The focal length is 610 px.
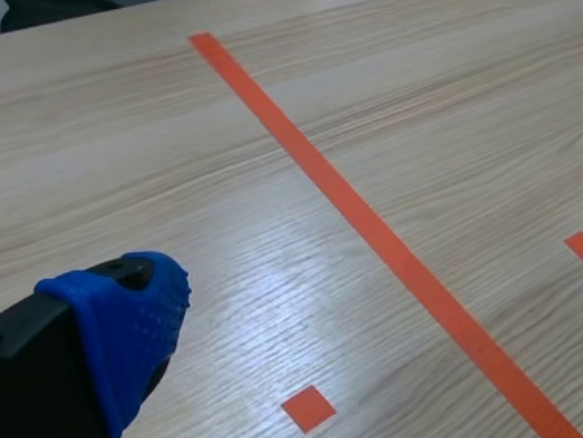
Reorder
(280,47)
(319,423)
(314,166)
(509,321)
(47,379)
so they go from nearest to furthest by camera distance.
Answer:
1. (47,379)
2. (319,423)
3. (509,321)
4. (314,166)
5. (280,47)

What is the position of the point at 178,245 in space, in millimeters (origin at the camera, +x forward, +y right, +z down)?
(372, -66, 16)

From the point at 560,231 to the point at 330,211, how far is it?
156 millimetres

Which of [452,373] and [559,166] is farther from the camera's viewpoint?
[559,166]

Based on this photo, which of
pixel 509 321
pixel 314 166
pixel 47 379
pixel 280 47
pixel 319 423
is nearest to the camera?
pixel 47 379

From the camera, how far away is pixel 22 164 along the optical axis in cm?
41.2

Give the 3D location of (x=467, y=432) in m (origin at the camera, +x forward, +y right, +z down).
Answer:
(0.295, 0.089, 0.108)

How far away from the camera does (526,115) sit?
0.477 metres

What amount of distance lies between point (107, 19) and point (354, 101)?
0.719ft

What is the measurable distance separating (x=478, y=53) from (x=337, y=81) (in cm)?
13.9

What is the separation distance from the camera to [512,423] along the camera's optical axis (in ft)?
0.983

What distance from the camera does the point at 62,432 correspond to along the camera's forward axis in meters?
0.087

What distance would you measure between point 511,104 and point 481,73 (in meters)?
0.044

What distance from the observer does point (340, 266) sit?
1.199 ft

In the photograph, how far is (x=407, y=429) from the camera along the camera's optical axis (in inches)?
11.66

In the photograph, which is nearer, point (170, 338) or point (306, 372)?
point (170, 338)

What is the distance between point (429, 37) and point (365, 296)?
0.967ft

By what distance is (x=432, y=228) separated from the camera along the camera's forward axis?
1.278 ft

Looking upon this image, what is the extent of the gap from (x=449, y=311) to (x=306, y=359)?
89mm

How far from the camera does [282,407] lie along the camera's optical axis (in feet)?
0.995

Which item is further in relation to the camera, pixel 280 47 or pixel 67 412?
pixel 280 47

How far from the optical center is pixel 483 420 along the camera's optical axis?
30.0 cm

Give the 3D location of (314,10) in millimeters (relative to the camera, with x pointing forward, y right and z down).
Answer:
(562, 22, -188)
